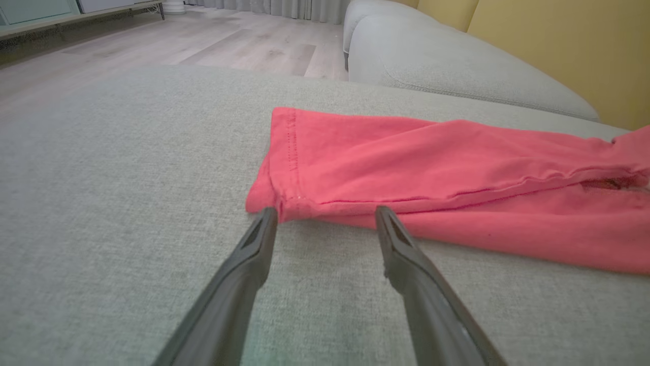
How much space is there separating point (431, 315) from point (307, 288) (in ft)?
0.222

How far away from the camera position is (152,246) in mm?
126

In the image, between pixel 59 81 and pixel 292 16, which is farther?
pixel 292 16

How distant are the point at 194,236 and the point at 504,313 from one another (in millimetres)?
163

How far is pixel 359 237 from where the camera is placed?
14.2 cm

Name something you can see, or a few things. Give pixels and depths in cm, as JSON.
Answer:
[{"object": "wood floor", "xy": [202, 40], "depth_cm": 180.5}, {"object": "yellow wall", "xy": [558, 40], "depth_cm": 74.4}]

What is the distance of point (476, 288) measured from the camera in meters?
0.126

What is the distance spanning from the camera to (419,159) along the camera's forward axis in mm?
175

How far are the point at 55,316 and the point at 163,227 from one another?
5.7cm

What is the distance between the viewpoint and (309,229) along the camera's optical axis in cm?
14.2

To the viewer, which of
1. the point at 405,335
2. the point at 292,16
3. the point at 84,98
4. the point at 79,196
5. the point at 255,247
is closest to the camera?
the point at 255,247

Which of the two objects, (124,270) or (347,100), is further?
(347,100)

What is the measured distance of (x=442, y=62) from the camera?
576mm

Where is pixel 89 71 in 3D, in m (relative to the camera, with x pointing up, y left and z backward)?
(0.622, 1.194, -1.194)

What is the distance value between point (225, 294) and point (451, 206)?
0.452ft

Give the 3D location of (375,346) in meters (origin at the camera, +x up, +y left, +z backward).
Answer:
(-0.065, -0.022, -0.105)

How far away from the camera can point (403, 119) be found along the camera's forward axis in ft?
0.658

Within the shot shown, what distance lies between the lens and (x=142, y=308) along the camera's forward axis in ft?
0.347
